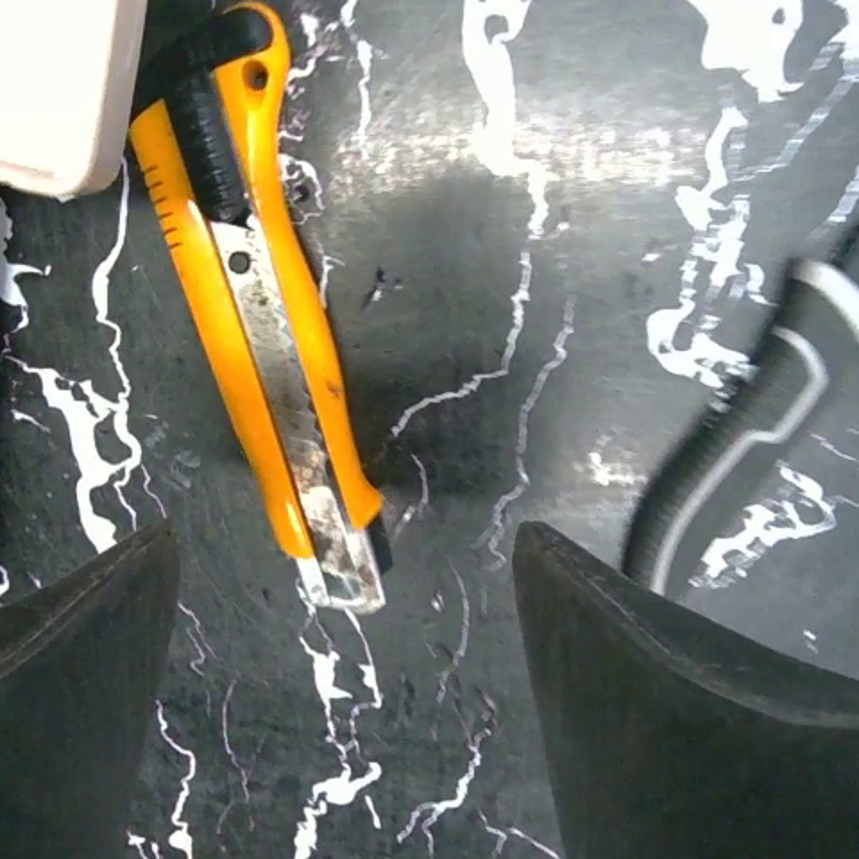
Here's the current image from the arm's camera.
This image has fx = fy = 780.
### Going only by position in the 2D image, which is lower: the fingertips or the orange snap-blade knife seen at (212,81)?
the fingertips

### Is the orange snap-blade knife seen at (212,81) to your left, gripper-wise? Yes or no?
yes

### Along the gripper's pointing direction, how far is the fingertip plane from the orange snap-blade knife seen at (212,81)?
around 0.085 m

